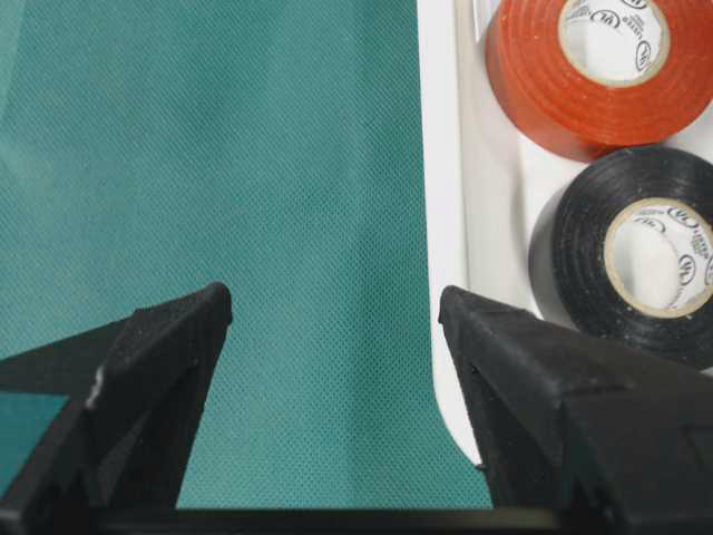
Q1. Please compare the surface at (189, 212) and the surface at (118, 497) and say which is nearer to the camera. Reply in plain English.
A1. The surface at (118, 497), it seems.

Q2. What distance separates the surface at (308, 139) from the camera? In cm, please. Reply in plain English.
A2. Approximately 23.7 cm.

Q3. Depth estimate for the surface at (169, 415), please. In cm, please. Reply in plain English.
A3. I'd say 12.6 cm.

